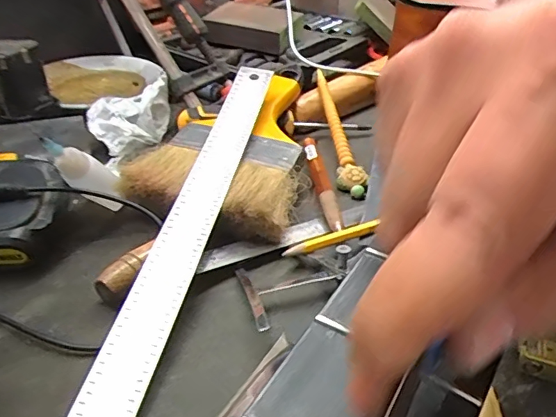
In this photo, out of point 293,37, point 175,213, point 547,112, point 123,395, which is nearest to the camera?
point 547,112

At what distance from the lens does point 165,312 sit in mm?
257

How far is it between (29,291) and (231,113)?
7.25 inches

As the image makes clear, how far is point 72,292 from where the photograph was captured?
0.959 ft

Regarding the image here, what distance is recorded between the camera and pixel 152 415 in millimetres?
229

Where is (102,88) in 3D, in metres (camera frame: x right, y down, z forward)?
(-0.184, -0.126, 0.523)

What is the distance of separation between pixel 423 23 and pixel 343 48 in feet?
0.498

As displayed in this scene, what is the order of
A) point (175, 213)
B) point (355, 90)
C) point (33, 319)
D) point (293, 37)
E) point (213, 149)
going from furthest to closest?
1. point (293, 37)
2. point (355, 90)
3. point (213, 149)
4. point (175, 213)
5. point (33, 319)

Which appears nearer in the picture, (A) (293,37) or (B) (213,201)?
(B) (213,201)

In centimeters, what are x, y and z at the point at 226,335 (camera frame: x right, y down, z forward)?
(-2.8, 6.8, 26.8)

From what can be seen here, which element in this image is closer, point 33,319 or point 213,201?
point 33,319

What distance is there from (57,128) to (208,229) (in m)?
0.184

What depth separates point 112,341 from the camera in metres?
0.246

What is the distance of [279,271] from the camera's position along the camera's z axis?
1.020ft

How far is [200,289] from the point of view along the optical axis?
29.3cm

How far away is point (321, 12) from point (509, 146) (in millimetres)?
667

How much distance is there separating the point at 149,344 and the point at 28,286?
0.317 feet

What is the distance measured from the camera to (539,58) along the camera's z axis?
0.095 m

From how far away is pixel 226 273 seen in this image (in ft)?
0.988

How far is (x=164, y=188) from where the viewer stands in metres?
0.322

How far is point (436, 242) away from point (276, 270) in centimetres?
22.0

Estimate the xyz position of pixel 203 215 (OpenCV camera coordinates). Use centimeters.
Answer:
(-4.6, 0.4, 30.6)
